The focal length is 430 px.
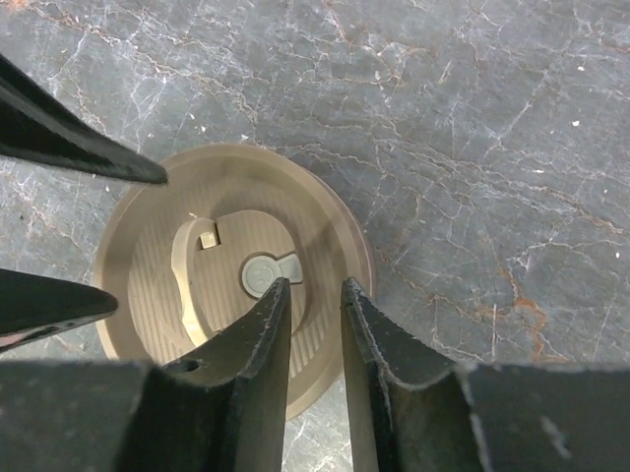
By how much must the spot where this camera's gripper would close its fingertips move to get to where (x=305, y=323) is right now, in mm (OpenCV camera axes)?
(-4, 16, 14)

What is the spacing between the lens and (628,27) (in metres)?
0.191

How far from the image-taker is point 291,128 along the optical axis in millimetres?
230

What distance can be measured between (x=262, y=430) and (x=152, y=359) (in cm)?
12.7

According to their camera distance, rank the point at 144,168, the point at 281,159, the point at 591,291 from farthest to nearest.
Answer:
the point at 591,291
the point at 281,159
the point at 144,168

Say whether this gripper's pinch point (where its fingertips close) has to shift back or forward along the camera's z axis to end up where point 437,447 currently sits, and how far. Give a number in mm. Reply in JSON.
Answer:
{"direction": "back", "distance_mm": 110}

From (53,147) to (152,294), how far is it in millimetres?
85

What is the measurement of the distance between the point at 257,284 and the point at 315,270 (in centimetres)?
2.3

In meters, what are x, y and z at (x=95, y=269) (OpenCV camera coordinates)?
(-0.093, 0.014, 0.181)

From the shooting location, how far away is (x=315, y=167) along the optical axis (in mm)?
226

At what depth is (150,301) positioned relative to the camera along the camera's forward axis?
0.181 m

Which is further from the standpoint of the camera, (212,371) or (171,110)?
(171,110)

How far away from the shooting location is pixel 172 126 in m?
0.249

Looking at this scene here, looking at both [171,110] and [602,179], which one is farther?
[171,110]

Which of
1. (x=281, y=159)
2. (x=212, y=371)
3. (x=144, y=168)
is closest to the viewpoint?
(x=212, y=371)

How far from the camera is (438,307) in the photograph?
0.676 feet

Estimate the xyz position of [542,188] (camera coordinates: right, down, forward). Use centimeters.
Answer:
(10.7, -2.2, 19.7)

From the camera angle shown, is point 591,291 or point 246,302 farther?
point 591,291

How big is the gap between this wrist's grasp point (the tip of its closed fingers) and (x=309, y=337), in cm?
2.6

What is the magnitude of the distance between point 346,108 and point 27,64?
8.56 inches

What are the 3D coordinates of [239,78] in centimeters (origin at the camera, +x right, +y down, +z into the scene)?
(-4.2, -8.9, 24.0)

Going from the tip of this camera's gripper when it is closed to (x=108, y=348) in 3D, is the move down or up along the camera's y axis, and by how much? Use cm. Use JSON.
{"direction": "down", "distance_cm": 3.0}

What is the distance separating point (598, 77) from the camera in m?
0.194

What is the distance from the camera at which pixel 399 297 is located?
211 millimetres

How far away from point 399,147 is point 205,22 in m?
0.137

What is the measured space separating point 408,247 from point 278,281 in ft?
0.309

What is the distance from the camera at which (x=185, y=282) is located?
16.7 cm
